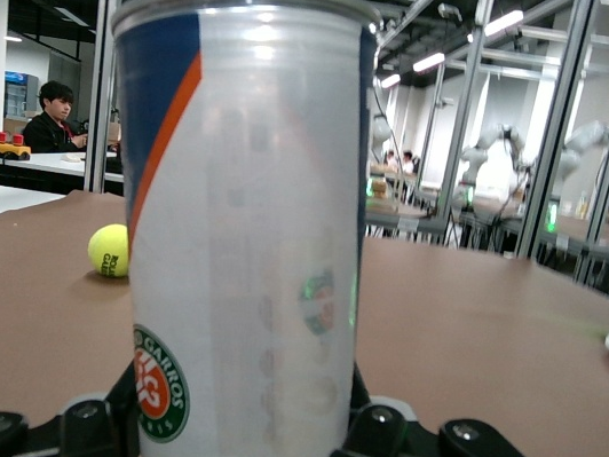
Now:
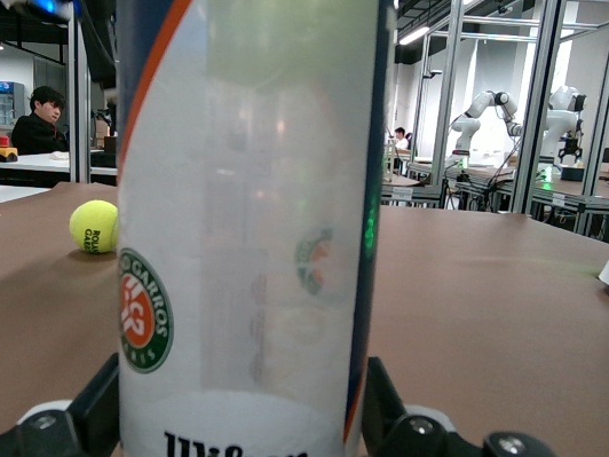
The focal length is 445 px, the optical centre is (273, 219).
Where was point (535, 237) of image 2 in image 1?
[541, 288]
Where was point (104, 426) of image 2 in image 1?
on the gripper
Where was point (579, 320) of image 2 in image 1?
[584, 388]
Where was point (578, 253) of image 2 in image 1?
[582, 309]
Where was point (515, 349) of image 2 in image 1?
[522, 419]
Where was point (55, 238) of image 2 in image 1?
[71, 256]
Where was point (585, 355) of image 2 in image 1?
[591, 431]
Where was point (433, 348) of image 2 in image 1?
[442, 411]
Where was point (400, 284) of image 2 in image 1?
[408, 334]
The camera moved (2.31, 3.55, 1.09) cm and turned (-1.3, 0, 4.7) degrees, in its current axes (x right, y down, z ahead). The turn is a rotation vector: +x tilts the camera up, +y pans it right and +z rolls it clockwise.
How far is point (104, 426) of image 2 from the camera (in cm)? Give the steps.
Match in image 1: it moves with the camera, so can't triangulate
Estimated depth ≈ 12.8 cm
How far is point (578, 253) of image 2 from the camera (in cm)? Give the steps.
Match in image 1: (582, 309)
Lens distortion: small
With the camera's turn undone = (582, 309) rotated by (1.3, 0, -4.7) degrees = (587, 273)
Parallax in y = 273 - 253 = 20 px
Pixels from centre = 273 - 219 = 54 px
Depth = (focal length · move down - pixels from centre · move ahead) / parallax = (445 · 3.55 - 54 · 1.09) / 20 = (1579.75 - 58.86) / 20 = 1520.89 / 20 = 76.0 cm
